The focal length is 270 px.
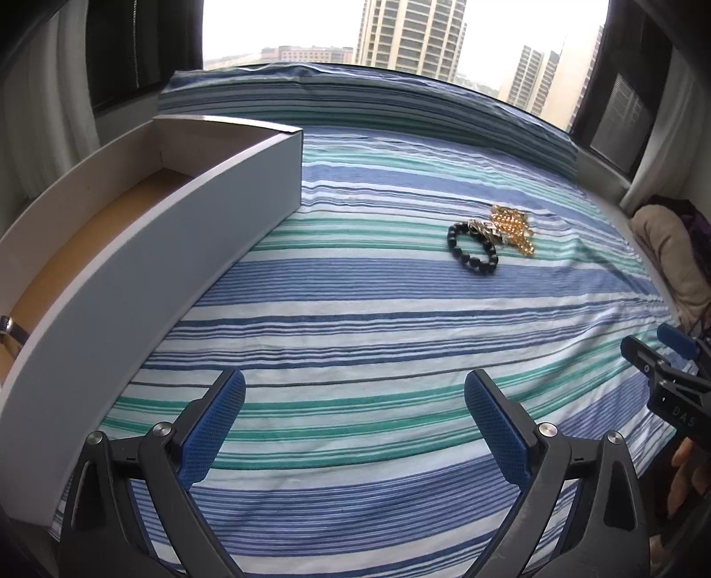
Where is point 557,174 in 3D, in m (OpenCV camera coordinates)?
(0.639, -0.375, 0.619)

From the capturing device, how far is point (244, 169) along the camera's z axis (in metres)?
0.199

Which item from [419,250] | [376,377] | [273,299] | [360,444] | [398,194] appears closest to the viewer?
[360,444]

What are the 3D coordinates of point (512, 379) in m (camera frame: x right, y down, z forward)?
(0.144, 0.076, 0.209)

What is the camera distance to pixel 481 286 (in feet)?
0.904

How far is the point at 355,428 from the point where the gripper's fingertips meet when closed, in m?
0.075

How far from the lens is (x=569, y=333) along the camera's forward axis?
250 mm

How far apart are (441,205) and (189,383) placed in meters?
0.368

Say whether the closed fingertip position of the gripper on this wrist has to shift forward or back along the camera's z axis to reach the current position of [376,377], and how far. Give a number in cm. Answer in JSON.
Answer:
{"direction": "forward", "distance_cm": 7.2}

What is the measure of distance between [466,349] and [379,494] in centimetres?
14.2

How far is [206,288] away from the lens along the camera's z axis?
0.227m

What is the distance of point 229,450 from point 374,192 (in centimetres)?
34.0

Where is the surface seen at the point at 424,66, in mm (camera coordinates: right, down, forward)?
(203, -647, 561)

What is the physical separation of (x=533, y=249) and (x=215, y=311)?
1.324 ft

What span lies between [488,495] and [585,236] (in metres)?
0.532

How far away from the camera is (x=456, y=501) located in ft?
0.476

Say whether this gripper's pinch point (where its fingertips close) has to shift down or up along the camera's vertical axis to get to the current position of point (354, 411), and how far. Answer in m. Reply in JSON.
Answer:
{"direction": "down", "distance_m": 0.049}

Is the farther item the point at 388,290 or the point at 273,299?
the point at 388,290

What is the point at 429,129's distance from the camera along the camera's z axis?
548 millimetres

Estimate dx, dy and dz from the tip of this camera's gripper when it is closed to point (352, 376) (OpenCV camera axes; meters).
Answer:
(0.000, 0.027, 0.070)

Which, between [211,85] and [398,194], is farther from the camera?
[211,85]

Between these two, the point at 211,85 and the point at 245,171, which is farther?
the point at 211,85

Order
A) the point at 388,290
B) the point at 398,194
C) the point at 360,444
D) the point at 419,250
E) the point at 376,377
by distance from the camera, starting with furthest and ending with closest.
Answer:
the point at 398,194 → the point at 419,250 → the point at 388,290 → the point at 376,377 → the point at 360,444

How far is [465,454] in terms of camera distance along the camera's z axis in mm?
168

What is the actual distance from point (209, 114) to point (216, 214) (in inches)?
18.71

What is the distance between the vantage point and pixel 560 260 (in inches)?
13.10

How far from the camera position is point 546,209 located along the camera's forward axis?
42.2 centimetres
